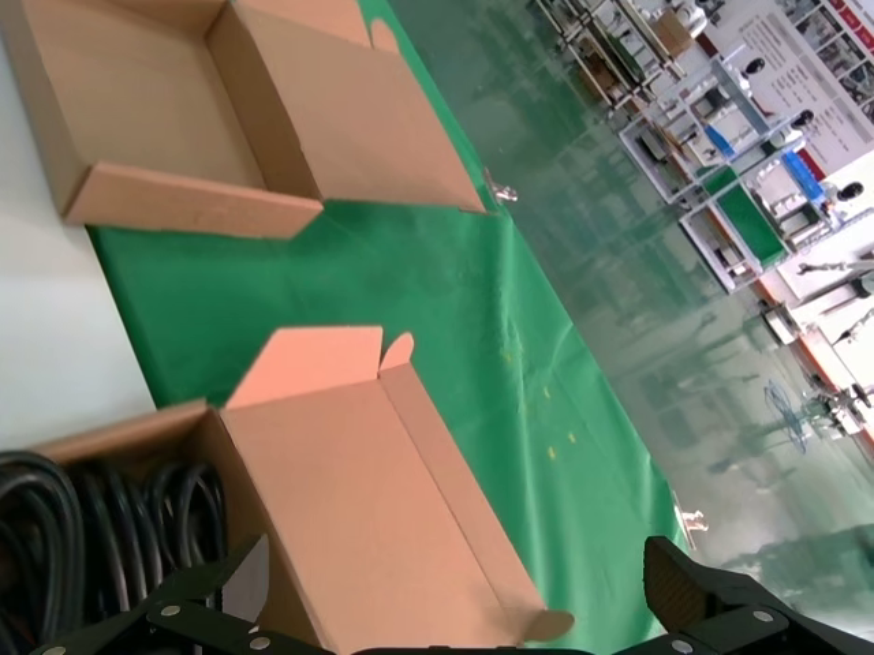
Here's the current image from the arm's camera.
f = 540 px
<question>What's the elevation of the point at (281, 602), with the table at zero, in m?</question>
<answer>Relative to the table, the height of the point at (281, 602) is 0.037 metres.</answer>
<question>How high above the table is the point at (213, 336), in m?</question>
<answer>Relative to the table, the height of the point at (213, 336) is 0.000 metres.</answer>
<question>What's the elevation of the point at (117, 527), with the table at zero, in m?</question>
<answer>Relative to the table, the height of the point at (117, 527) is 0.048 metres.</answer>
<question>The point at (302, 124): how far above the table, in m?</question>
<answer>The point at (302, 124) is 0.049 metres above the table.</answer>
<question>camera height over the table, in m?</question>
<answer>The lens's height over the table is 0.314 metres.</answer>
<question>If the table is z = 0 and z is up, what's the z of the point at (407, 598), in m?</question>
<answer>Relative to the table, the height of the point at (407, 598) is 0.033 metres.</answer>
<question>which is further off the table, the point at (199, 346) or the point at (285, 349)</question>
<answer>The one that's higher is the point at (285, 349).</answer>
